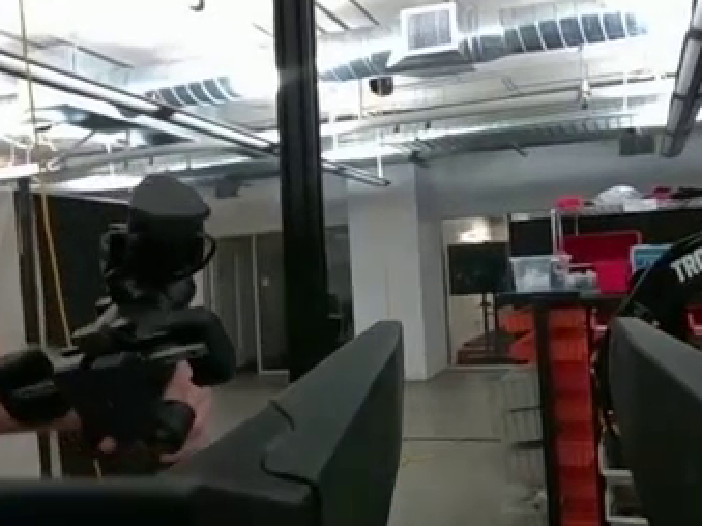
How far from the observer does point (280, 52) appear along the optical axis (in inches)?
28.41

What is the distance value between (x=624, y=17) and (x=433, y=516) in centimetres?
304.6

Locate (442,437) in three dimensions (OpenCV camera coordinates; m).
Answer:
(0.723, 1.362, 5.229)

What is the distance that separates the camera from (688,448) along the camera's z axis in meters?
0.074

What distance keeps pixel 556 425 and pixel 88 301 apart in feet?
6.539

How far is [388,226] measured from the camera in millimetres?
5961

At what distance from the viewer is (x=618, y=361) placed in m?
0.096

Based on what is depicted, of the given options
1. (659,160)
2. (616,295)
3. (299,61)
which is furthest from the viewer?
(659,160)

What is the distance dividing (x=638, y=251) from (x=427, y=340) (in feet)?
11.729

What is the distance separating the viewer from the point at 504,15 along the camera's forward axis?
3880 mm

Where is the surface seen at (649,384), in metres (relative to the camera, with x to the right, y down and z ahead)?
(0.039, 0.016, 0.085)

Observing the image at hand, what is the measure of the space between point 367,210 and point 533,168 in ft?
4.972

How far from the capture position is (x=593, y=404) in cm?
260.0

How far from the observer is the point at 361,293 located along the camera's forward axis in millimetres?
6002

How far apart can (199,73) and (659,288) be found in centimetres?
390.9

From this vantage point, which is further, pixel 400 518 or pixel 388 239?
pixel 388 239

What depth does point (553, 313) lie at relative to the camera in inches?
107.71

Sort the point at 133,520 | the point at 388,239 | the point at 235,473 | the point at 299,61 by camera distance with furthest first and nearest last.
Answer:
the point at 388,239
the point at 299,61
the point at 235,473
the point at 133,520

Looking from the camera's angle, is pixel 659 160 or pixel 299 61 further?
pixel 659 160

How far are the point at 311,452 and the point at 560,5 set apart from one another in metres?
4.215

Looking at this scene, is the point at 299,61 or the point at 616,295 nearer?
the point at 299,61

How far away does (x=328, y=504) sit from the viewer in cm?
6.4

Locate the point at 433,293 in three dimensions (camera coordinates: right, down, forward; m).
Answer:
(0.730, 0.258, 5.770)
